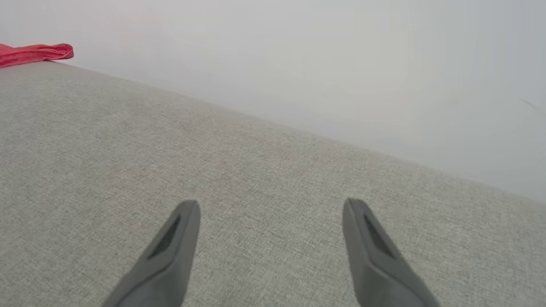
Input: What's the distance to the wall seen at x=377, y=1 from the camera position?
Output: 38 centimetres
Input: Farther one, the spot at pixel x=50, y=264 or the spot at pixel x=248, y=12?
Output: the spot at pixel x=248, y=12
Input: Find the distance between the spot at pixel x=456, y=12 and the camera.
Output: 36 centimetres
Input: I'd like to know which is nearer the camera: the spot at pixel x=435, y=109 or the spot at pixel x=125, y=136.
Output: the spot at pixel x=125, y=136
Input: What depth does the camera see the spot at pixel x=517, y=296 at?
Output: 20 centimetres
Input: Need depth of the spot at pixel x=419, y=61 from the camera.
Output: 39 centimetres
